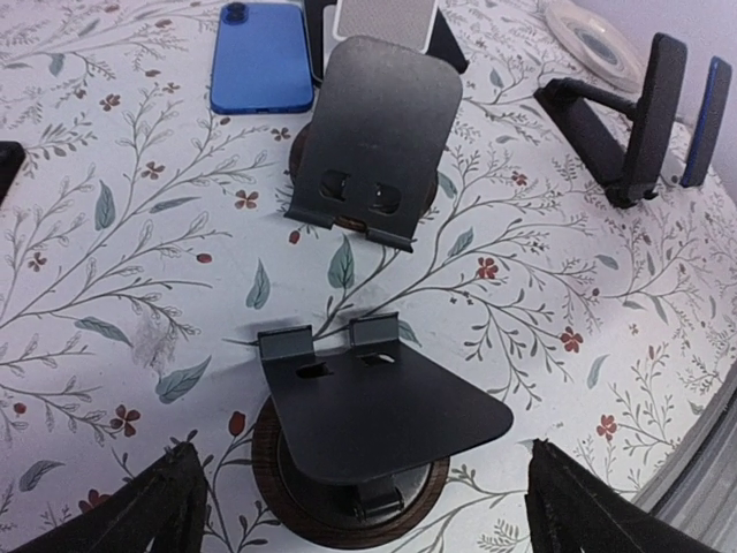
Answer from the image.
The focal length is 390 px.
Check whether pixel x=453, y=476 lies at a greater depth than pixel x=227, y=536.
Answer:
yes
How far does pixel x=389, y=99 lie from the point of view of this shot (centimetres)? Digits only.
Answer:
17.8
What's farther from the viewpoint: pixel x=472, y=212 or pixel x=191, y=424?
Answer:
pixel x=472, y=212
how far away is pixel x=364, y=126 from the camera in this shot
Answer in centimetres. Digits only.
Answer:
18.5
